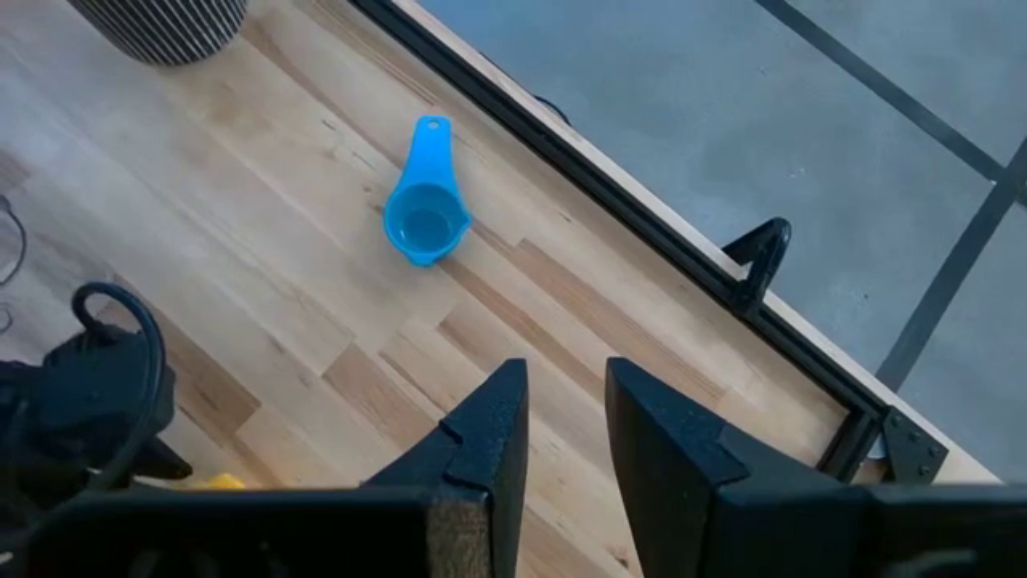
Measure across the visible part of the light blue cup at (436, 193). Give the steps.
Physical span: about 5.6 cm
Endpoints: (400, 180), (463, 204)
Span in pixels = sqrt((463 - 400)^2 + (204 - 180)^2) = 67 px
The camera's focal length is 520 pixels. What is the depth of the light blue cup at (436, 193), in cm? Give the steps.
Depth = focal length * physical span / span in pixels = 520 * 5.6 / 67 = 43.5 cm
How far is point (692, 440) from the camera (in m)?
0.070
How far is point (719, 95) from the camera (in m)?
1.527
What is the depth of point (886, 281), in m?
1.458
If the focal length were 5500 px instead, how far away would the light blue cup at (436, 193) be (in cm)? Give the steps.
Depth = focal length * physical span / span in pixels = 5500 * 5.6 / 67 = 459.7 cm
